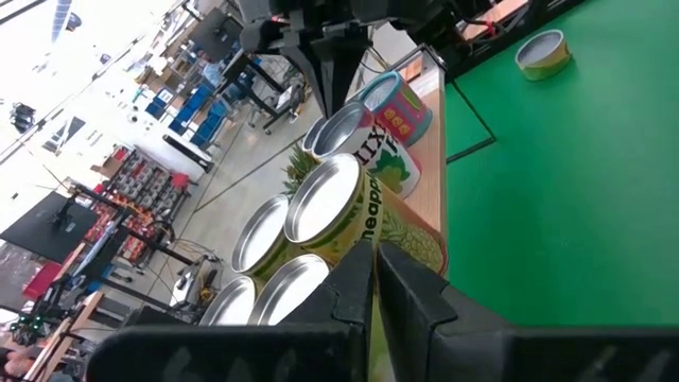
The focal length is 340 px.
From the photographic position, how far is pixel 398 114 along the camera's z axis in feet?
1.111

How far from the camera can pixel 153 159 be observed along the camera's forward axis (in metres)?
4.743

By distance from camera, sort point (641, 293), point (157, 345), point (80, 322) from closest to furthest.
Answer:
point (157, 345)
point (641, 293)
point (80, 322)

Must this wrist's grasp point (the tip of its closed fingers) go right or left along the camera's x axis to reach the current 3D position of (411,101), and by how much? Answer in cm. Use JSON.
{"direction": "right", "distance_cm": 5.8}

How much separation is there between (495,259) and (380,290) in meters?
0.336

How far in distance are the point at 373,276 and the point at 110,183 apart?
210.98 inches

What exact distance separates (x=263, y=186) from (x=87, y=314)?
178.4 cm

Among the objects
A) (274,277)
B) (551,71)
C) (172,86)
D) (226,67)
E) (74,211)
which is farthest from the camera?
(172,86)

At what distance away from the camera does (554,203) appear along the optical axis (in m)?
0.371

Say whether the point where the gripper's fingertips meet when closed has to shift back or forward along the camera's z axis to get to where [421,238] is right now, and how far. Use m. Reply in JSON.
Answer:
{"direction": "forward", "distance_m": 0.125}

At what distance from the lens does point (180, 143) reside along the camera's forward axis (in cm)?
484.3

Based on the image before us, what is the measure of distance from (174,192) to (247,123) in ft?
4.788

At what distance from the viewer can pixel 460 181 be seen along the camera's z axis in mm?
490

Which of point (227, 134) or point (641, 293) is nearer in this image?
point (641, 293)

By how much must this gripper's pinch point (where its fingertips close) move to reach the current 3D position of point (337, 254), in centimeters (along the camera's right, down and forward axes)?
(-1.3, 1.6, 9.4)

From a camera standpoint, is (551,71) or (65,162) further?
(65,162)

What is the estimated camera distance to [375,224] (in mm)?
204

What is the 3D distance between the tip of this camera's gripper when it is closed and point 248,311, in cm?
12.6

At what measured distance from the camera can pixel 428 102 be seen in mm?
382

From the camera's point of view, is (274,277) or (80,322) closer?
(274,277)

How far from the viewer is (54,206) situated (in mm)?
2698

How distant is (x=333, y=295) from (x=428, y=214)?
22.7 cm

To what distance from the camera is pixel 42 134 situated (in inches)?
163.06

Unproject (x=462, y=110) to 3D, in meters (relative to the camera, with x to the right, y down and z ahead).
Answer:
(0.200, -0.140, 0.574)

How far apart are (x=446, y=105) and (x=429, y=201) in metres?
0.383

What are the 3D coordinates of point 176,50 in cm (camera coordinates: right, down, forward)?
(-223.7, -194.0, 459.6)

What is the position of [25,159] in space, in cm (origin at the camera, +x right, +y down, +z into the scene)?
(-378.5, -41.4, 406.5)
